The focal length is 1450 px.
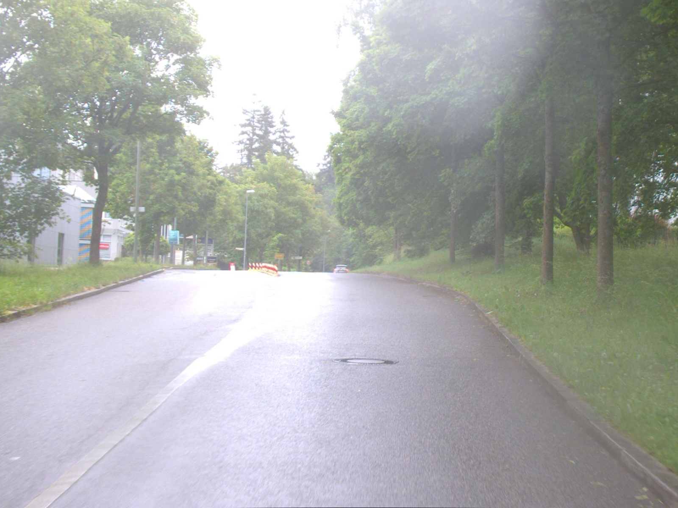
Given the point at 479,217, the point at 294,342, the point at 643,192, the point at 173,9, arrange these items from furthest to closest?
the point at 479,217 → the point at 173,9 → the point at 643,192 → the point at 294,342

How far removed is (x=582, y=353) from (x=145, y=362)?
15.8 feet

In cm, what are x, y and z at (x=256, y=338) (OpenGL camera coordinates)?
(-112, -113, -1954)

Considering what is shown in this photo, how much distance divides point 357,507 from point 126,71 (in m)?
42.1

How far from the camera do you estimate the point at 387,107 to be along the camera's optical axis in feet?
181

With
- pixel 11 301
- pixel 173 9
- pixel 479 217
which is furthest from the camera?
pixel 479 217

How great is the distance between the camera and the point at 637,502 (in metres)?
8.08

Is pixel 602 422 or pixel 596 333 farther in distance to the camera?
pixel 596 333

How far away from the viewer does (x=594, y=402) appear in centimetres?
1217

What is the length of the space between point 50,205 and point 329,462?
32.6 metres

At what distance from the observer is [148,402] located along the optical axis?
1231cm

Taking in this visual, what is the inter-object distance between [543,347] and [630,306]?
5715 mm

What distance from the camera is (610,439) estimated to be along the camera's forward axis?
10.5 metres

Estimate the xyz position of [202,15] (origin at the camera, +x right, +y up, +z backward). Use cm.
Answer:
(-503, 873, -5346)

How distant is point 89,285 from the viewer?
33.1 metres

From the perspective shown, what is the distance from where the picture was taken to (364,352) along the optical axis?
57.1 feet

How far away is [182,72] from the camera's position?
50.1 m

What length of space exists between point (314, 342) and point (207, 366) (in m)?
3.67

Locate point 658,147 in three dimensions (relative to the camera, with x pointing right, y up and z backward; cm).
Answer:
(712, 237, -3230)

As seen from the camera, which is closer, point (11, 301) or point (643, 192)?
point (11, 301)

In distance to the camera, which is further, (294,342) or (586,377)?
(294,342)

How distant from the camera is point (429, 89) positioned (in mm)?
43617

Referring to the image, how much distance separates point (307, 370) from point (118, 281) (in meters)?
22.1
